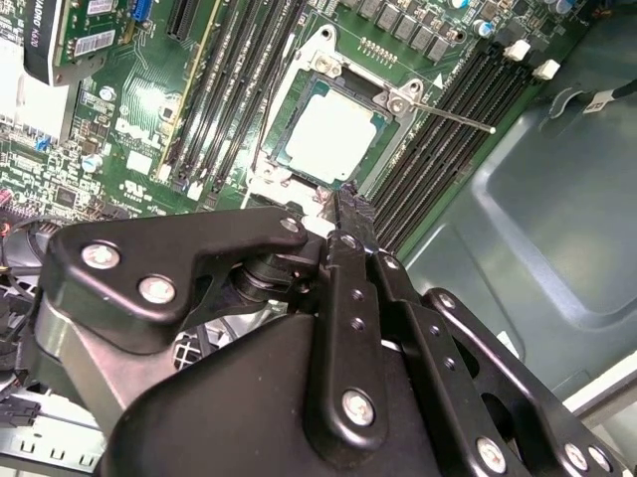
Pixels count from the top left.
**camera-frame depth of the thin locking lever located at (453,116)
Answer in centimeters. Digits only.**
21.8

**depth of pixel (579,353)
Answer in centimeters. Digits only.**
14.2

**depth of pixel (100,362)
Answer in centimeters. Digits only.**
6.3

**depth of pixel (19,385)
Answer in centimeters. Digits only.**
23.3

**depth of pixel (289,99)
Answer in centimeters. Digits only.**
21.9

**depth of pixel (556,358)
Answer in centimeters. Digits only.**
14.9

